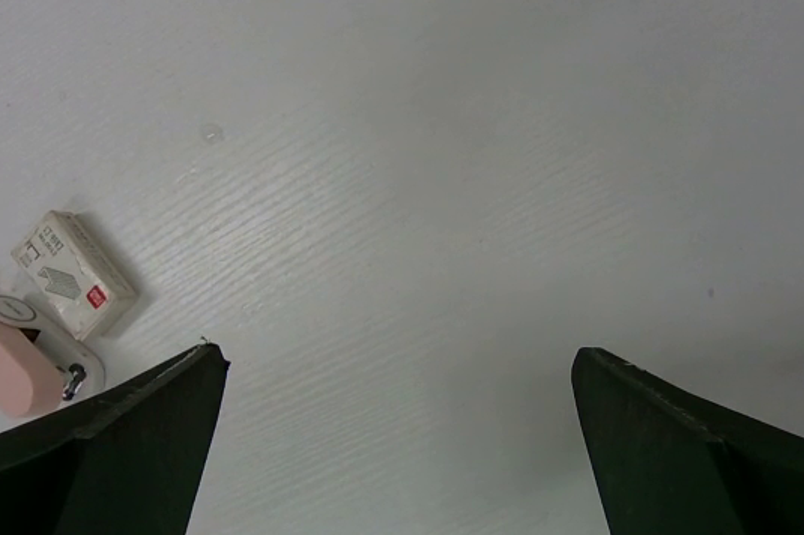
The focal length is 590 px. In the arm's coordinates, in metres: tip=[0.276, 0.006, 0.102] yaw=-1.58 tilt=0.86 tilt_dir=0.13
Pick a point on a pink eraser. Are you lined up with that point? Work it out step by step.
Pink eraser: at (2, 355)
Where the gripper would land if lowered vertically: (440, 324)
Gap right in the image ≈ -0.184 m
Gap up in the image ≈ -0.012 m
Image right, in the arm's axes = (cos(yaw), sin(yaw)) = (cos(-1.58), sin(-1.58)) = (-0.009, -1.000)
Image up, in the arm's axes = (-sin(yaw), cos(yaw)) = (1.000, -0.009)
Move = gap right * image right + gap up * image up = -0.184 * (-0.009, -1.000) + (-0.012) * (1.000, -0.009) = (-0.010, 0.184) m
Goal = tip + move = (0.276, 0.006) + (-0.010, 0.184) = (0.266, 0.190) m
Distance to move = sqrt((-0.010)^2 + 0.184^2) = 0.184 m
Lined up (within 0.02 m)? 0.184 >= 0.02, so no
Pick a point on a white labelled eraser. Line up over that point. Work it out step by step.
White labelled eraser: at (72, 274)
Where the gripper would land if lowered vertically: (440, 324)
Gap right in the image ≈ -0.164 m
Gap up in the image ≈ 0.022 m
Image right, in the arm's axes = (cos(yaw), sin(yaw)) = (cos(-1.58), sin(-1.58)) = (-0.009, -1.000)
Image up, in the arm's axes = (-sin(yaw), cos(yaw)) = (1.000, -0.009)
Move = gap right * image right + gap up * image up = -0.164 * (-0.009, -1.000) + 0.022 * (1.000, -0.009) = (0.023, 0.164) m
Goal = tip + move = (0.276, 0.006) + (0.023, 0.164) = (0.299, 0.170) m
Distance to move = sqrt(0.023^2 + 0.164^2) = 0.166 m
Lined up before moving (within 0.02 m)? 0.166 >= 0.02, so no
